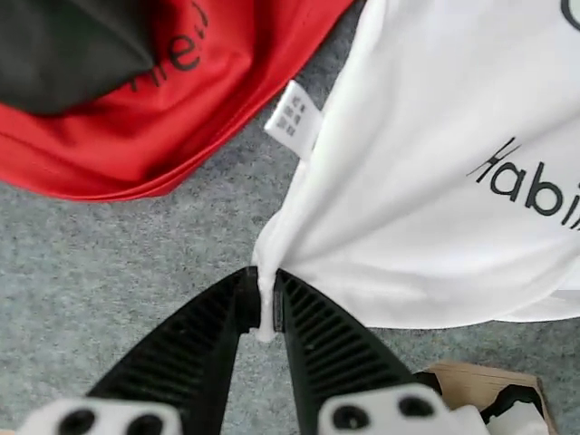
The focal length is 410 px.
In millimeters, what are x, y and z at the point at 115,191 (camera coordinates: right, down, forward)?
(-68, -9, 172)

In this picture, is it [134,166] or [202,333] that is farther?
[134,166]

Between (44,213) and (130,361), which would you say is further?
(44,213)

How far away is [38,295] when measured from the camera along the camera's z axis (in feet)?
0.671

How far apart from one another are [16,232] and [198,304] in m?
0.131

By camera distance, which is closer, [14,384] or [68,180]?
[68,180]

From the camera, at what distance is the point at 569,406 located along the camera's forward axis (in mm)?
218

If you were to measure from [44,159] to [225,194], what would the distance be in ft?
0.246

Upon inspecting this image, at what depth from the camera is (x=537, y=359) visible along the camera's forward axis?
207 mm

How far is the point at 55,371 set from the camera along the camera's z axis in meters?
0.223

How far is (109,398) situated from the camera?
7.8 cm

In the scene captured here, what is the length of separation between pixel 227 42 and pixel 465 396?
8.05 inches

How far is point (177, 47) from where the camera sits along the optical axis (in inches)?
6.02

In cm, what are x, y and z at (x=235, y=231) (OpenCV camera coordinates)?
(-2.0, 0.8, 18.8)

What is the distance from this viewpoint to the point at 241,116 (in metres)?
0.164

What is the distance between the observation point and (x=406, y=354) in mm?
209

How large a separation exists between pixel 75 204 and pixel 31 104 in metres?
0.046
